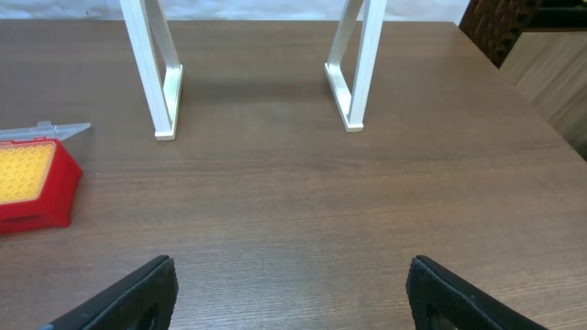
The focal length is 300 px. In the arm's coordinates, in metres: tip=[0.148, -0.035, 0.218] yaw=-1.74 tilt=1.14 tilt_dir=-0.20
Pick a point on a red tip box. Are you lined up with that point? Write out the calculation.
Red tip box: pixel (39, 169)
Going straight down, the gripper lands: below the picture
Offset right in the picture ≈ -0.262 m
Offset up in the picture ≈ 0.152 m
Picture right, in the arm's axes = (cos(yaw), sin(yaw)) = (cos(-1.74), sin(-1.74)) = (-0.168, -0.986)
Picture up, in the arm's axes = (-sin(yaw), cos(yaw)) = (0.986, -0.168)
Move = offset right × picture right + offset up × picture up = -0.262 × (-0.168, -0.986) + 0.152 × (0.986, -0.168) = (0.194, 0.233) m
New position = tip + move = (0.148, -0.035) + (0.194, 0.233) = (0.342, 0.198) m
Length of the move = √(0.194² + 0.233²) = 0.303 m
Lined up (within 0.02 m)? 0.303 ≥ 0.02, so no
